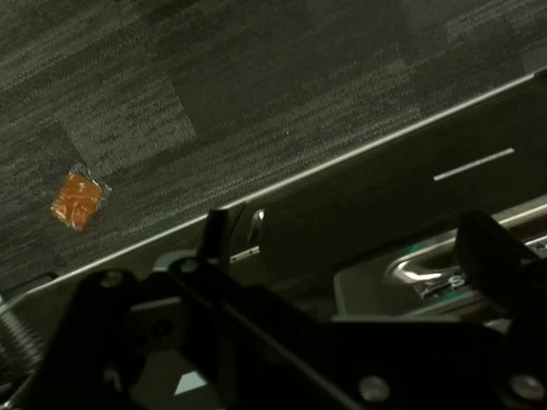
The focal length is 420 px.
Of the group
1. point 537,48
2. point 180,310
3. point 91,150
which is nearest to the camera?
point 180,310

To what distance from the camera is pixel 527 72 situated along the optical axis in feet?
2.984

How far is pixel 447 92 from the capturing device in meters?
0.935

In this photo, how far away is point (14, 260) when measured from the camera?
3.926ft

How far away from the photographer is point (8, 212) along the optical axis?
114.8 centimetres

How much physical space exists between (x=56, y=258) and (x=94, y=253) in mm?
119

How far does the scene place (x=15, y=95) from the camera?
40.95 inches

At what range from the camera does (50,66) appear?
3.308 ft

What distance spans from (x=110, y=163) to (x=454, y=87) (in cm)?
84.4

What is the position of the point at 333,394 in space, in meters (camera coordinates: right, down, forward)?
(0.010, 0.031, 0.069)

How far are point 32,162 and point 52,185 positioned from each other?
76mm

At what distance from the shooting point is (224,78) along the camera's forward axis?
97.3 cm

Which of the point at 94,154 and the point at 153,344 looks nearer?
the point at 153,344

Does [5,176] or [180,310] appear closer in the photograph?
[180,310]

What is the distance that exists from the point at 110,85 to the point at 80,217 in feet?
1.210

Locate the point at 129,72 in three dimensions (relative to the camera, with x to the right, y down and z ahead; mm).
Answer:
(-343, -316, 993)

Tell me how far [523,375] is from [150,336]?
8.6cm

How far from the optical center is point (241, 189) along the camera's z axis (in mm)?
1055

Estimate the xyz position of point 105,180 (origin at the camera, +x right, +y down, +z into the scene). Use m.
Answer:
(-0.438, -0.063, 1.087)

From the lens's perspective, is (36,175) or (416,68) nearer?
(416,68)

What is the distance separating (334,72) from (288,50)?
0.376ft

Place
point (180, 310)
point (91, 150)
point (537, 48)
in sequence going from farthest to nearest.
1. point (91, 150)
2. point (537, 48)
3. point (180, 310)

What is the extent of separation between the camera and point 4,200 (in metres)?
1.137
